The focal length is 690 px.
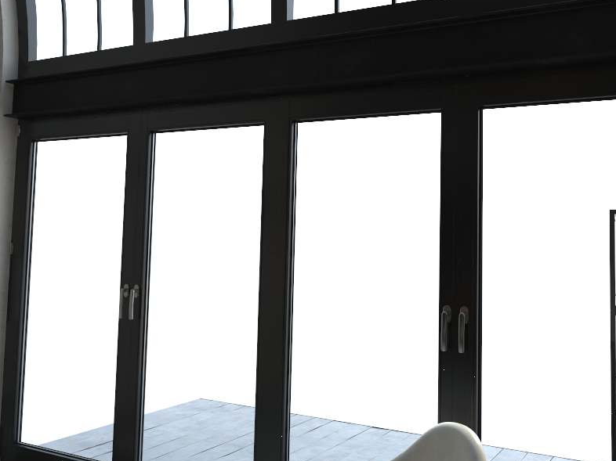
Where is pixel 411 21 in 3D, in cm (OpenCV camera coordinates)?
(50, -102, 333)

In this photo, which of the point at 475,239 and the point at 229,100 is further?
the point at 229,100

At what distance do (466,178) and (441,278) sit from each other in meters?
0.48

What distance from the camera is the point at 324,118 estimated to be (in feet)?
11.8

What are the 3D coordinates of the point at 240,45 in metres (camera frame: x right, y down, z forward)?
(-0.38, -1.04, 3.83)

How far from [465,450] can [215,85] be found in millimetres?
2379

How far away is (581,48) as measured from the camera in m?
2.90

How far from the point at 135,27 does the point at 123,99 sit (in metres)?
0.46

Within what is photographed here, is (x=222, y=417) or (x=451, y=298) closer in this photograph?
(x=451, y=298)

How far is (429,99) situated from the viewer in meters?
3.28

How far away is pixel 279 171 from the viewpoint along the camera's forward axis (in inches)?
146

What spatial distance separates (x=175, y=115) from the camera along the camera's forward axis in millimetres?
4070

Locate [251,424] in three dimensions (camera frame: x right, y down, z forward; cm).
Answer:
(-49, 168, 615)

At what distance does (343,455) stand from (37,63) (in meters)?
3.58

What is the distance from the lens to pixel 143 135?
4.20 meters

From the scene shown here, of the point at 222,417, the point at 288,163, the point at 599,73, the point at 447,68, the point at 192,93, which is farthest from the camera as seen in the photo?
the point at 222,417

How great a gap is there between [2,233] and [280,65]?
2.36m

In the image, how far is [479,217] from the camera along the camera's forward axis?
10.4 feet

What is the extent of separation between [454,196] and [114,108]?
2258mm

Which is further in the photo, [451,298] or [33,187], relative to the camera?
[33,187]

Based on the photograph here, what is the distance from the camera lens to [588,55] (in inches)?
112

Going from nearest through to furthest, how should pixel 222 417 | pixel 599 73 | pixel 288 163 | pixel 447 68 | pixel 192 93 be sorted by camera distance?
1. pixel 599 73
2. pixel 447 68
3. pixel 288 163
4. pixel 192 93
5. pixel 222 417

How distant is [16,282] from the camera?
472 centimetres
